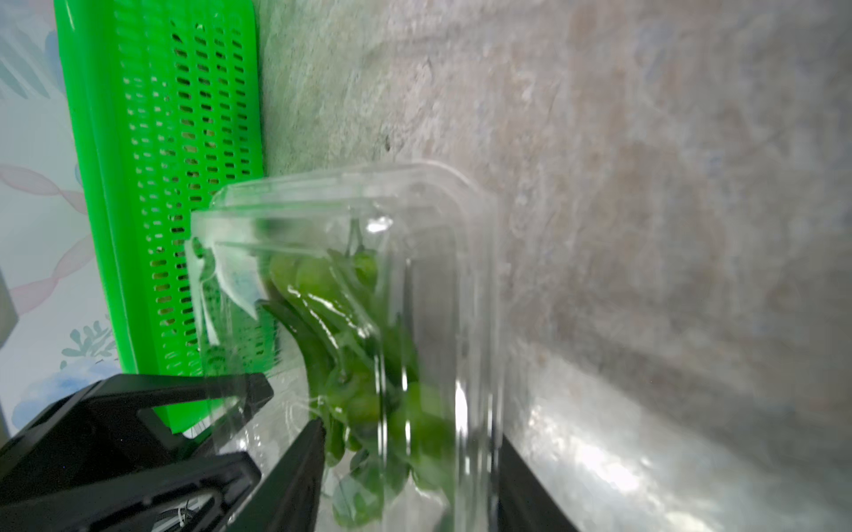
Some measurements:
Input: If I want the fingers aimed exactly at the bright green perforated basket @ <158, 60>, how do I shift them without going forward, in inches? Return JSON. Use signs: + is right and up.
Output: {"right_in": -6.1, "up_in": 4.4}
